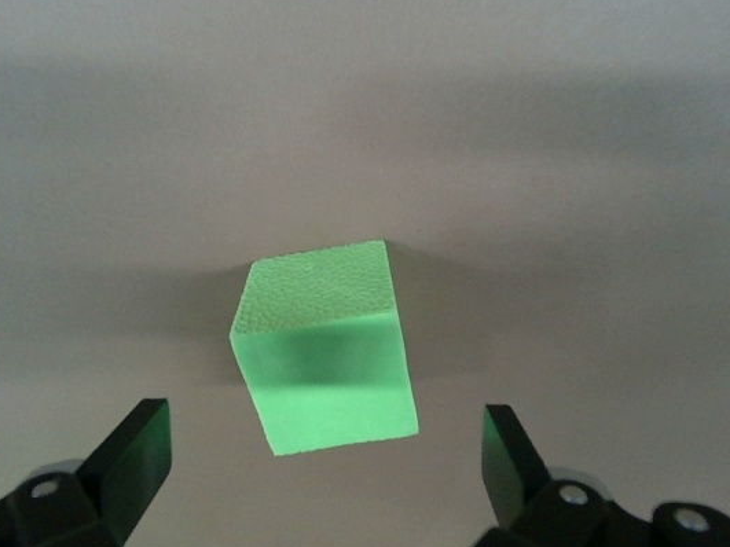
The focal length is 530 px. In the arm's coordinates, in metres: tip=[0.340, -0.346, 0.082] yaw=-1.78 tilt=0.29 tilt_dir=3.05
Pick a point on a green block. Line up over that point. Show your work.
Green block: at (318, 345)
Where the gripper would land: (328, 368)
Error right in the picture ~ -0.003 m
Error up in the picture ~ 0.011 m
Picture right, in the arm's axes = (cos(yaw), sin(yaw)) = (cos(-1.78), sin(-1.78)) = (-0.208, -0.978)
Picture up, in the arm's axes = (-sin(yaw), cos(yaw)) = (0.978, -0.208)
Move = error right * picture right + error up * picture up = -0.003 * (-0.208, -0.978) + 0.011 * (0.978, -0.208) = (0.011, 0.001) m
New position = tip + move = (0.340, -0.346) + (0.011, 0.001) = (0.351, -0.345) m
Length of the move = sqrt(0.011**2 + 0.001**2) = 0.011 m
Lined up before moving (within 0.02 m)? 0.011 < 0.02, so yes
